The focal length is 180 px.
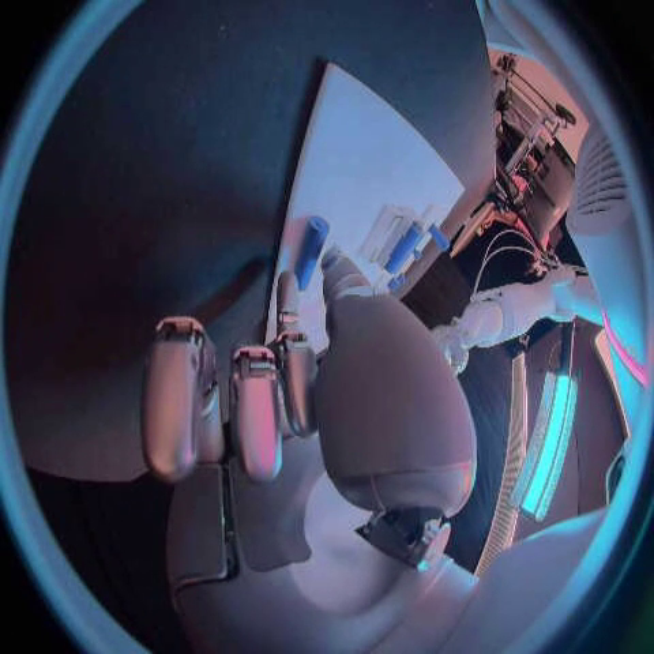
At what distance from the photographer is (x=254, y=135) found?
0.062 metres

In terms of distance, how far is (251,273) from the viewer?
0.125 m

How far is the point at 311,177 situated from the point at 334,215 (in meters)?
0.040

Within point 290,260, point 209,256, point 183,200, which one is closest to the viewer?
point 183,200

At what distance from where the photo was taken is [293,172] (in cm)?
9.0

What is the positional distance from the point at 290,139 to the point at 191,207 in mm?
56

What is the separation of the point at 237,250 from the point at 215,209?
29mm

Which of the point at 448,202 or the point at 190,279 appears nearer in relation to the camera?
the point at 190,279

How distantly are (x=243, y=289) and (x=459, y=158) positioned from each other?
30.6 cm

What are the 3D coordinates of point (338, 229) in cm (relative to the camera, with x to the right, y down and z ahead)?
(1.3, -6.5, 14.7)

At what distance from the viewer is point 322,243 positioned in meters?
0.119

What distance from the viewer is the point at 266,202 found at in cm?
9.3

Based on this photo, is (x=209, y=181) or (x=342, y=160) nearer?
(x=209, y=181)

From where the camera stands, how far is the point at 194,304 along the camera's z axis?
107mm

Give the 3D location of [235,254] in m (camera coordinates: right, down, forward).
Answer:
(-0.055, -0.036, 0.104)

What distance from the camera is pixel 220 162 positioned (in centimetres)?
6.2

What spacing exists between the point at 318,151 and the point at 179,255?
0.088m

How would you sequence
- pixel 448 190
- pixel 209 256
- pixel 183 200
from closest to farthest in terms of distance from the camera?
pixel 183 200 < pixel 209 256 < pixel 448 190

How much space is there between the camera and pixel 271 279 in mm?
147

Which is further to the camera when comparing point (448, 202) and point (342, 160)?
point (448, 202)

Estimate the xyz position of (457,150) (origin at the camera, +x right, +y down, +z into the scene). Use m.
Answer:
(0.172, -0.179, 0.155)

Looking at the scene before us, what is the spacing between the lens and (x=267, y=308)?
17.3 centimetres

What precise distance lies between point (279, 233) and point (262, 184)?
1.37 inches
